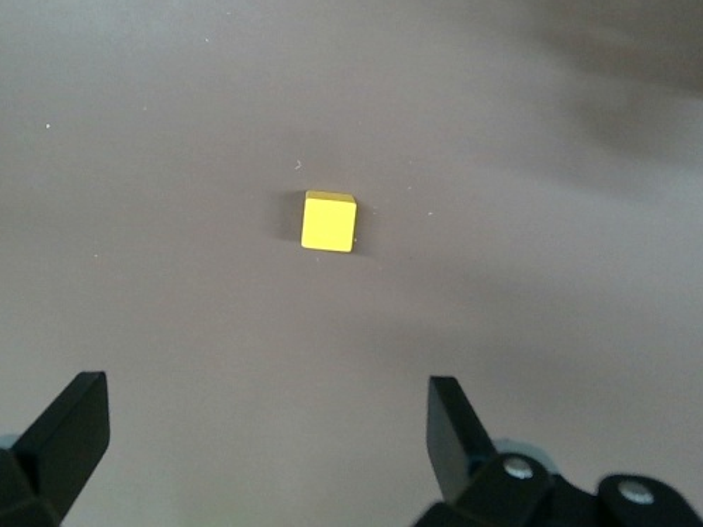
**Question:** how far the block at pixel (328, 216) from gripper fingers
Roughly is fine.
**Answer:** Estimated at 37 centimetres.

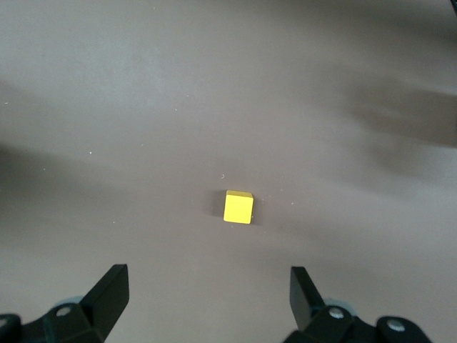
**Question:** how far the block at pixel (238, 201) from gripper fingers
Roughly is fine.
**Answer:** Estimated at 34 centimetres.

